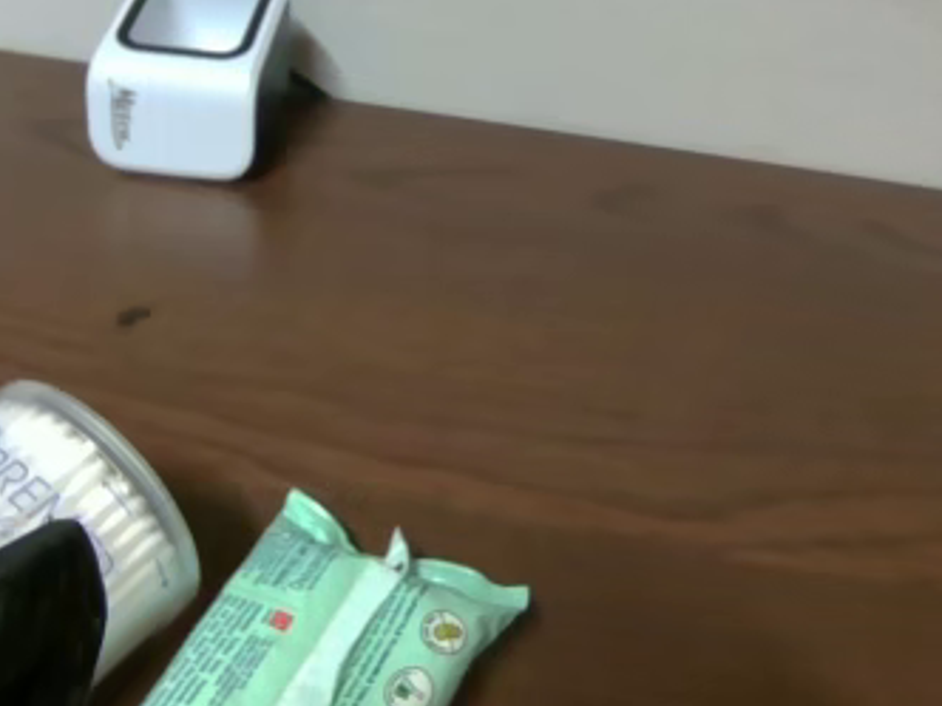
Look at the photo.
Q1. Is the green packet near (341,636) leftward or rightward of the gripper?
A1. Left.

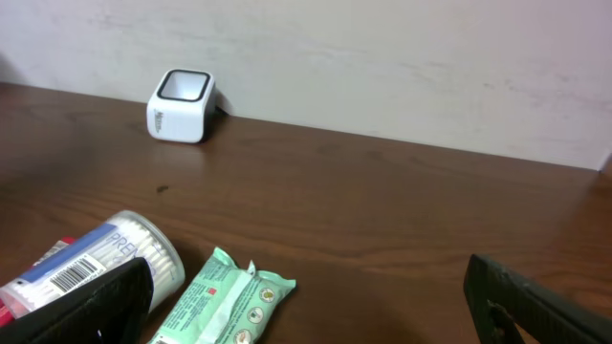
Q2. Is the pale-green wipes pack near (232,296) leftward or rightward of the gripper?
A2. Left.

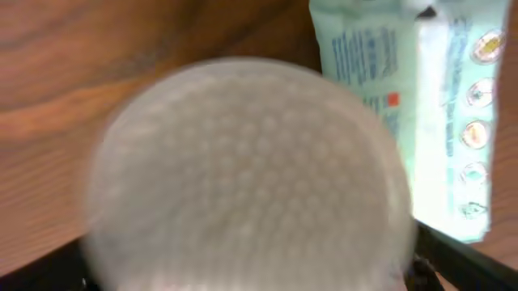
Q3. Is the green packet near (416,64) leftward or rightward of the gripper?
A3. Right.

